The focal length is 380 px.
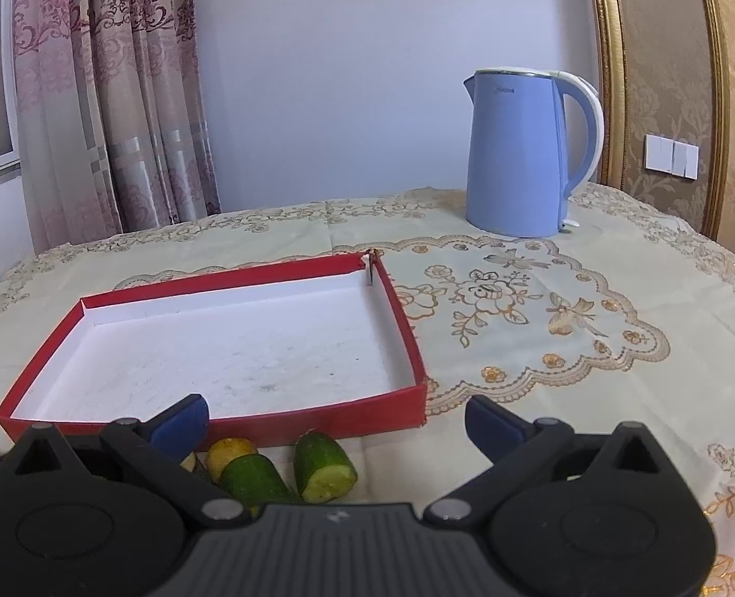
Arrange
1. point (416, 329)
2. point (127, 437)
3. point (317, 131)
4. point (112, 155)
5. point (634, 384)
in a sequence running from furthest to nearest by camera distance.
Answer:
point (317, 131), point (112, 155), point (416, 329), point (634, 384), point (127, 437)

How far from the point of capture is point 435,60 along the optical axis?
95.2cm

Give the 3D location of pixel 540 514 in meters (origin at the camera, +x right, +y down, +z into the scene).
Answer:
(0.029, 0.035, 0.052)

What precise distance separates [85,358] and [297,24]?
3.819 ft

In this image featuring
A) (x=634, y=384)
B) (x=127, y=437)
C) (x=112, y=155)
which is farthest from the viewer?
(x=112, y=155)

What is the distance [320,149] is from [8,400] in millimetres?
1138

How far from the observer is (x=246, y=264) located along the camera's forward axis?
46.5cm

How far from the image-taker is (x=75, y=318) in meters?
0.32

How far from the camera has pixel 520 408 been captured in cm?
23.9

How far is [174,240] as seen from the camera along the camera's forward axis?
56.0 centimetres

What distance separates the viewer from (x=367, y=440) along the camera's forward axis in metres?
0.22

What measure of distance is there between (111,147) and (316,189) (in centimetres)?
66.7

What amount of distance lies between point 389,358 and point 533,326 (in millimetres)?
133

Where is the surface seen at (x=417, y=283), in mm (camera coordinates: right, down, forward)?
(51, -16, 396)

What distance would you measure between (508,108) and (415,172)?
71.1 centimetres

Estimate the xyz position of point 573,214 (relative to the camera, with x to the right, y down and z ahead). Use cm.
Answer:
(34.4, -13.8, 57.1)

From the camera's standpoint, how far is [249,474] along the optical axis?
17.1cm

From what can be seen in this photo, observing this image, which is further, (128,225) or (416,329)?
(128,225)

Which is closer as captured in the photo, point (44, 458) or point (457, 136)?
point (44, 458)

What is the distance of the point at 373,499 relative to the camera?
0.610ft

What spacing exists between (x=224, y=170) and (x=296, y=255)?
101.0cm

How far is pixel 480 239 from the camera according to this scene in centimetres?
49.5
